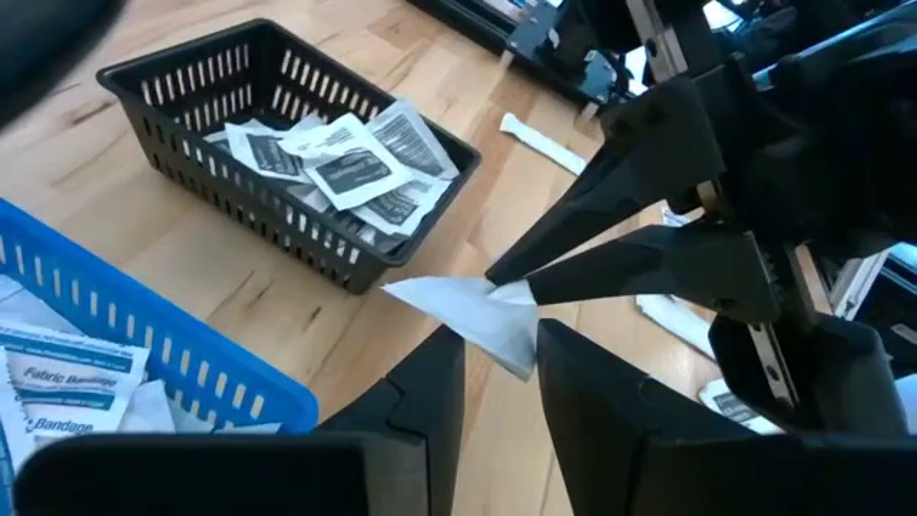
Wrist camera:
Prompt: Report the depth value at the thin white packet located at (75, 373). Use cm. A rough figure will do.
Response: 15

Prompt: With depth held fixed, what translation aligns the gripper with the thin white packet located at (75, 373)? Use cm. A rough figure will do.
Response: 14 left, then 3 down

Prompt: Say whether the arm needs to shift left or right to align with the blue tray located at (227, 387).
Response: left

Prompt: Measured only along the gripper's pointing direction, how far away from the fingertips is the blue tray? Use cm. A rough figure will do.
Response: 3

